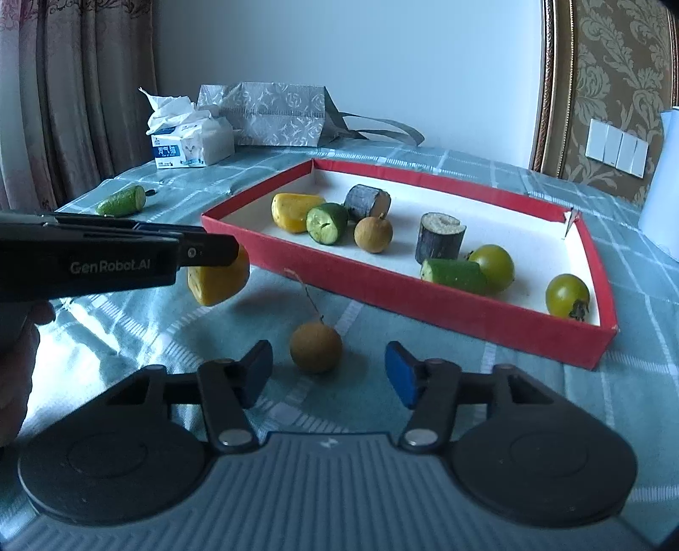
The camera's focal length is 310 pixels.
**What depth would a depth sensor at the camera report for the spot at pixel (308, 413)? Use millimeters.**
140 millimetres

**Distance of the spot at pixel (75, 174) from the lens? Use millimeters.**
676 millimetres

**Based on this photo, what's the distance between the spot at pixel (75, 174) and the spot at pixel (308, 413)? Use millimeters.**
972 millimetres

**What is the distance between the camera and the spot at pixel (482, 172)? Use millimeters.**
462 millimetres

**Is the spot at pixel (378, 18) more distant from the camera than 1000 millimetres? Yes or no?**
No

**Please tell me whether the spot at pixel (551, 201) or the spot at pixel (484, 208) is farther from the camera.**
The spot at pixel (551, 201)

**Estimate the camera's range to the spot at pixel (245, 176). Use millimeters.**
430 millimetres

